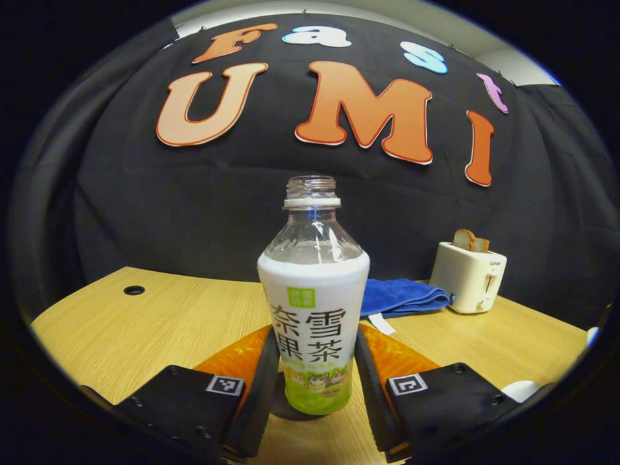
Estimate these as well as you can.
How far is the surface at (392, 155) from me, looking through this camera, in metres? A rough figure will do. Tell me briefly.
=> It's roughly 0.45 meters from the lens.
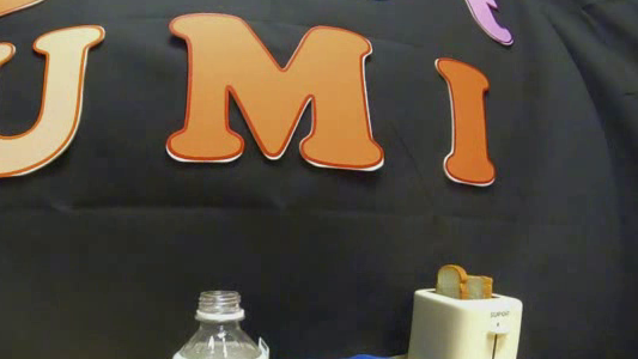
How far is the surface at (151, 189) from me, looking through this camera, in metres? A rough figure will do. Tell me briefly.
=> It's roughly 0.53 meters from the lens.
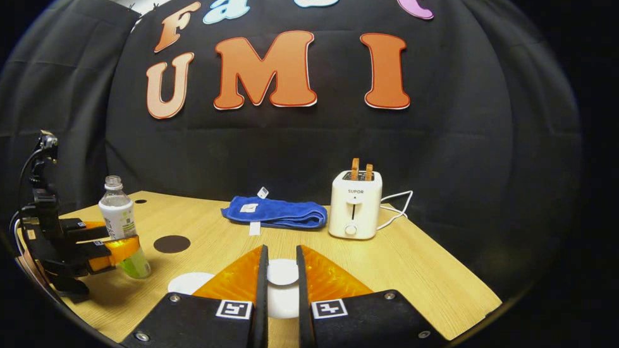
How far is the surface at (410, 172) from me, looking through this camera, in metres? A rough figure will do. Tell me briefly.
=> It's roughly 0.63 meters from the lens.
